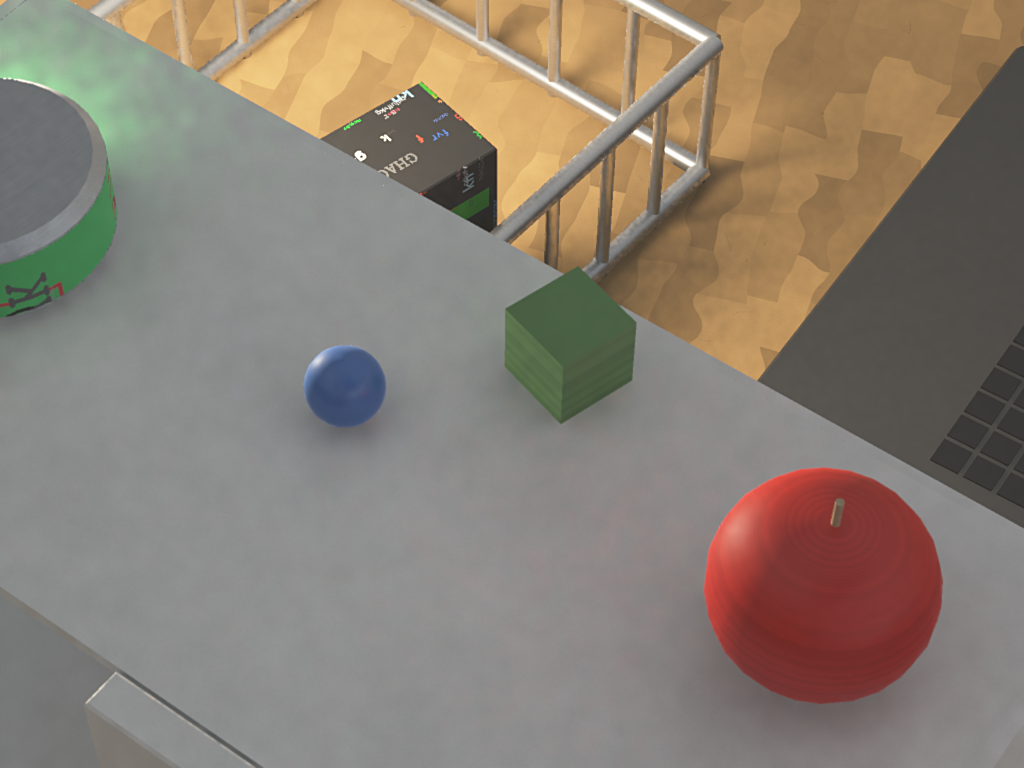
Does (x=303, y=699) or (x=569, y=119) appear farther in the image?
(x=569, y=119)

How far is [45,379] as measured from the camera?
0.738 meters

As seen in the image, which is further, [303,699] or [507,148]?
[507,148]

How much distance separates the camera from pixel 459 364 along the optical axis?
2.440 feet

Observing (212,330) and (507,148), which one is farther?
(507,148)

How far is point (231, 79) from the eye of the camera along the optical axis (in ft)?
4.474

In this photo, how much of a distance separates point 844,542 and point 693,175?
2.272 ft

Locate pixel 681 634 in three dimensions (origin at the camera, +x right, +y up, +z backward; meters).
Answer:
(0.050, -0.074, -0.681)

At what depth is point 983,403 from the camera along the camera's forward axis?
1202 millimetres

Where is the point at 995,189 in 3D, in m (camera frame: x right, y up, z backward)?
(0.272, 0.110, -1.297)

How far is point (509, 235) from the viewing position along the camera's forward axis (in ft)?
3.752

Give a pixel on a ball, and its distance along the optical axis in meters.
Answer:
(345,386), 0.708 meters

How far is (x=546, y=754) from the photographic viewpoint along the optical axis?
0.656 metres

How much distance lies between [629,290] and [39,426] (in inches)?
22.94

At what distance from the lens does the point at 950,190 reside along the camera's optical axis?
129.7cm

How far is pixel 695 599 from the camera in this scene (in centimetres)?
68.9

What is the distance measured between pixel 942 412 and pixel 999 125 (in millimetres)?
216

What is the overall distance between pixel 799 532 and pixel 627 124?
587mm
